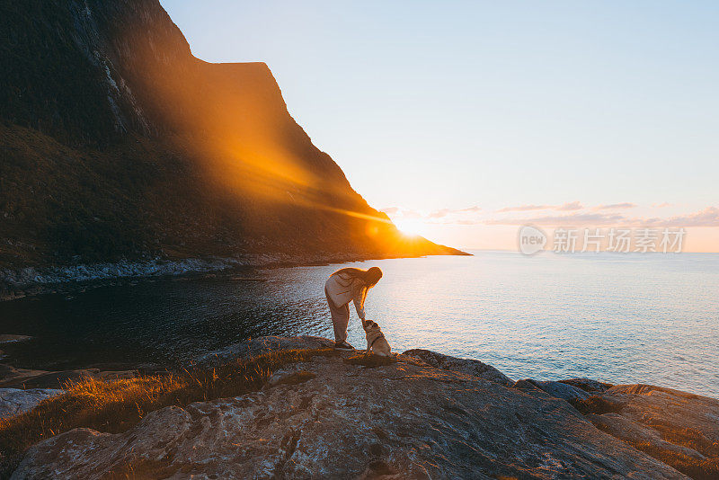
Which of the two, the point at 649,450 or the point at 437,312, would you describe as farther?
the point at 437,312

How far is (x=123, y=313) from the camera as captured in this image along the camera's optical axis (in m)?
40.1

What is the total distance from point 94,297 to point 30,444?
56690 mm

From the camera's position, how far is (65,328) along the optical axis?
32.9 metres

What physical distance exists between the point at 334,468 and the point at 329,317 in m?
40.4

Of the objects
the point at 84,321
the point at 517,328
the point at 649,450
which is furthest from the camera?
the point at 517,328

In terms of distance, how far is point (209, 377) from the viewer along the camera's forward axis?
9.30 metres

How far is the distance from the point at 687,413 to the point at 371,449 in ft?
53.1

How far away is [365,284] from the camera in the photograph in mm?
11000

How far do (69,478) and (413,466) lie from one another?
234 inches

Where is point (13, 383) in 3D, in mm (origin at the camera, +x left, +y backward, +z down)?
(21286, -18516, 8807)

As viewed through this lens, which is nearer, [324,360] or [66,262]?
[324,360]

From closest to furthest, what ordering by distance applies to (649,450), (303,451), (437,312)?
(303,451), (649,450), (437,312)

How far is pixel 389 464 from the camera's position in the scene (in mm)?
5359

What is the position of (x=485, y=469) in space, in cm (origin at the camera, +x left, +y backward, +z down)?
(-239, -571, 435)

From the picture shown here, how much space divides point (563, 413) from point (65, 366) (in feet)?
109

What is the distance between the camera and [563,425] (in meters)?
8.62

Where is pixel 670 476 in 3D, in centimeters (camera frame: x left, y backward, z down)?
(-692, -670, 526)

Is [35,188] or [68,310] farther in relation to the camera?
[35,188]

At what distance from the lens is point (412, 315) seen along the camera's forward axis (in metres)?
53.6

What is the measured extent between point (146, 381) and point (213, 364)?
8.82 feet

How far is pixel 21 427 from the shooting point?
7078 mm

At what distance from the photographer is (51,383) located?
17984 mm
